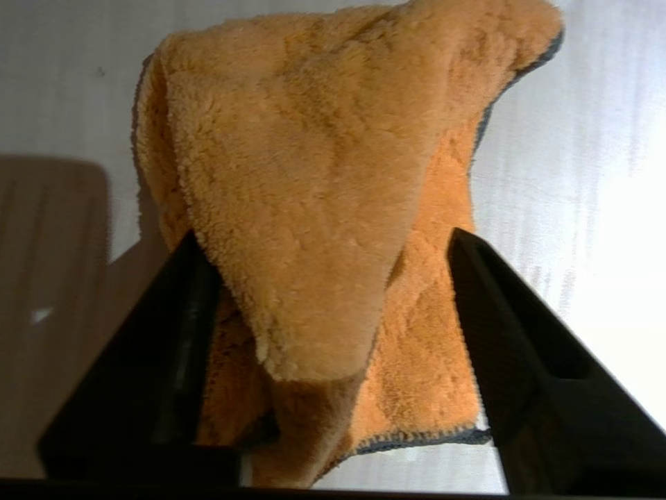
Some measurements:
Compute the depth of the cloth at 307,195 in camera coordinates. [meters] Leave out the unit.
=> 0.103
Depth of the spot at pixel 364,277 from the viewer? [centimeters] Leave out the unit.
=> 10.3
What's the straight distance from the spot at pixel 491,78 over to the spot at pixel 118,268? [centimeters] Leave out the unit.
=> 12.6
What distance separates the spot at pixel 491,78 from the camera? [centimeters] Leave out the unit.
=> 13.3
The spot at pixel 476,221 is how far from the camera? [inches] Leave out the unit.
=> 7.3
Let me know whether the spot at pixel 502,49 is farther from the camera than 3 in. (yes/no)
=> Yes
